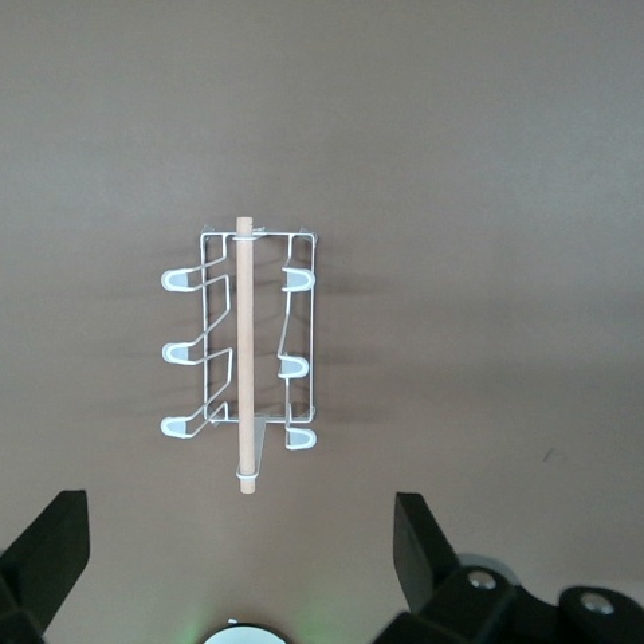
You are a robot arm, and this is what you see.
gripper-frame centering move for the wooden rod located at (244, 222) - left by 0.014 m, up by 0.126 m
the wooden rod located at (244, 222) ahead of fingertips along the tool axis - 0.283 m
